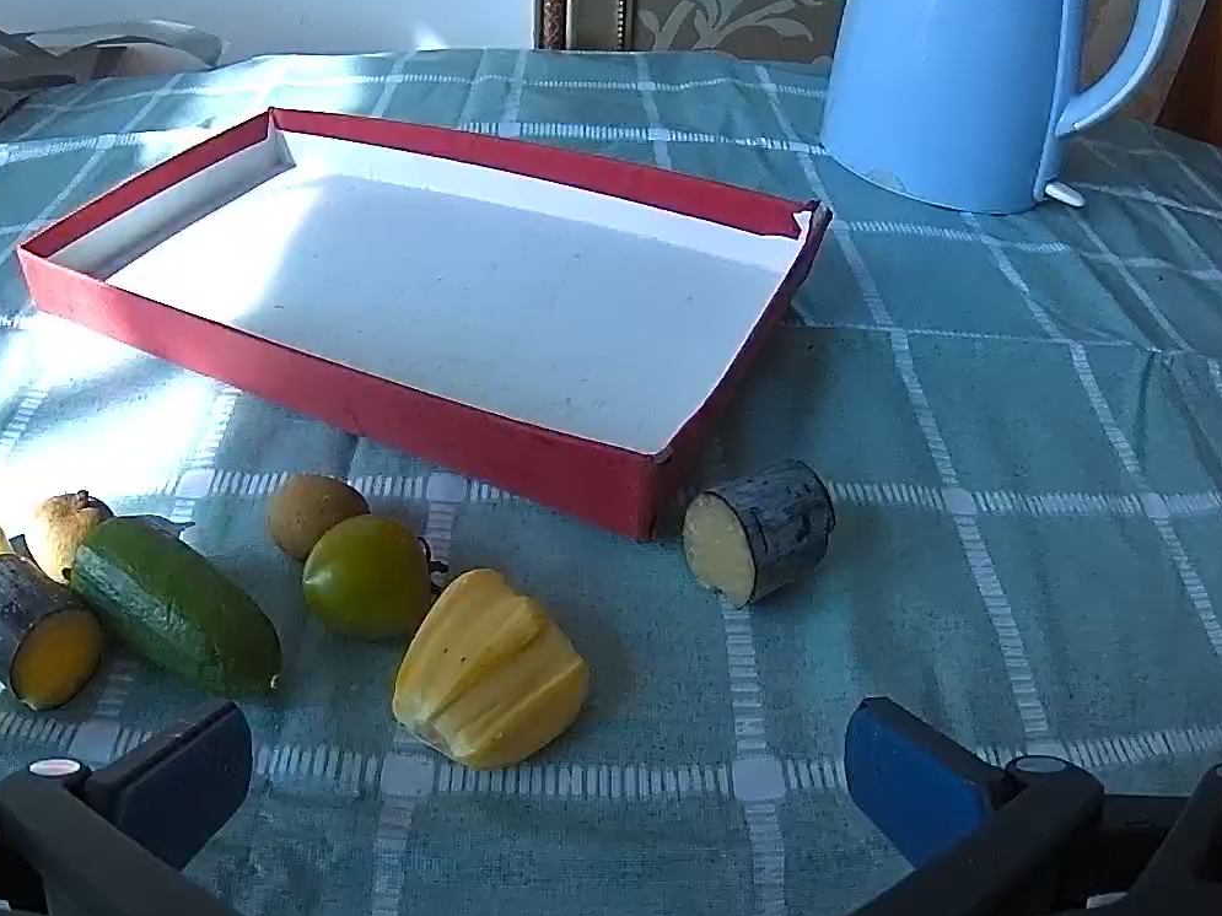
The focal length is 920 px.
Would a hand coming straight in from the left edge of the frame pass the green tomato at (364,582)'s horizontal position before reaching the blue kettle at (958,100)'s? Yes
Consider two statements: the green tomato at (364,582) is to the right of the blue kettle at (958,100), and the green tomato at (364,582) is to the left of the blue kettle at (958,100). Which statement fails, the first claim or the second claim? The first claim
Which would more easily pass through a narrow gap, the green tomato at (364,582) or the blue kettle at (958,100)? The green tomato
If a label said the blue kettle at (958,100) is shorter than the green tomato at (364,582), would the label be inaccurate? Yes
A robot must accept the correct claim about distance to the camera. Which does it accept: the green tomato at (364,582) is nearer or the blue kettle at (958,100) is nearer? The green tomato is nearer
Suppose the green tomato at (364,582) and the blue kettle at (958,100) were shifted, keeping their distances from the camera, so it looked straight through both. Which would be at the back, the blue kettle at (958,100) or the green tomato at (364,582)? The blue kettle
